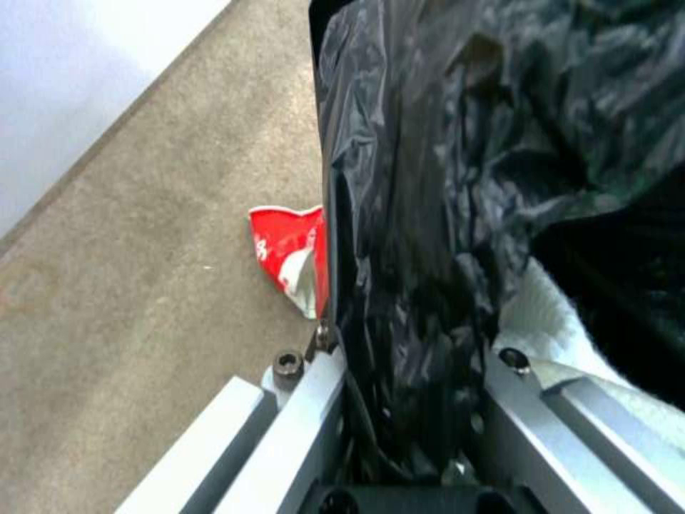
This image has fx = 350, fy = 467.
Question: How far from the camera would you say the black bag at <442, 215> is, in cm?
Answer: Close to 7.4 cm.

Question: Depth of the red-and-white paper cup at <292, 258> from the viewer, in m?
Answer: Roughly 0.369 m from the viewpoint.

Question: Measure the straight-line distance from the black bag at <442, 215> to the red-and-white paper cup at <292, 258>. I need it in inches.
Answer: Around 11.9 in.

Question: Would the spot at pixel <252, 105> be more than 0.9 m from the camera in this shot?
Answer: no

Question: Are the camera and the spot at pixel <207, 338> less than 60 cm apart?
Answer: yes

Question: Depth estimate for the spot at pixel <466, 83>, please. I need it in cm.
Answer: It's roughly 7.1 cm from the lens.

